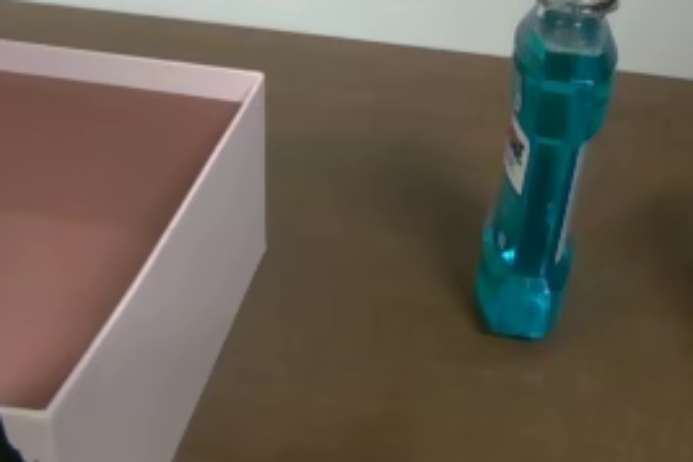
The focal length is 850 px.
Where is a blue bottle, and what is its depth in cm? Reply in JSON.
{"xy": [561, 40], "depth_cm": 30.0}
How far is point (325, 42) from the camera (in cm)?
62.5
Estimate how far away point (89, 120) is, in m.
0.374
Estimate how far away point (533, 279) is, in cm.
34.5
